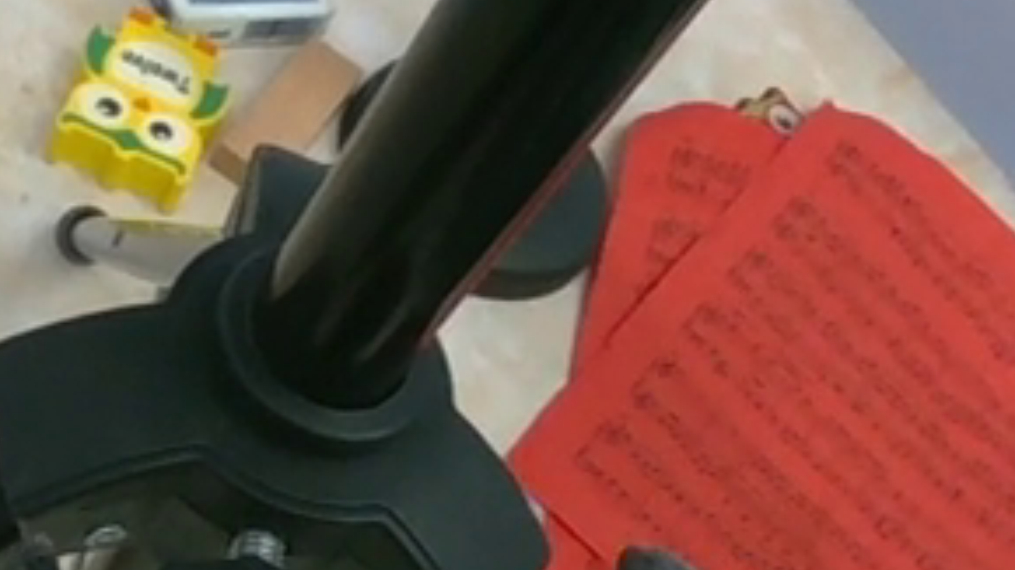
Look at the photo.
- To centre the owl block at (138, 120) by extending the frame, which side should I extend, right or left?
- left
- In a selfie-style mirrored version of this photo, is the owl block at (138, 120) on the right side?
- yes
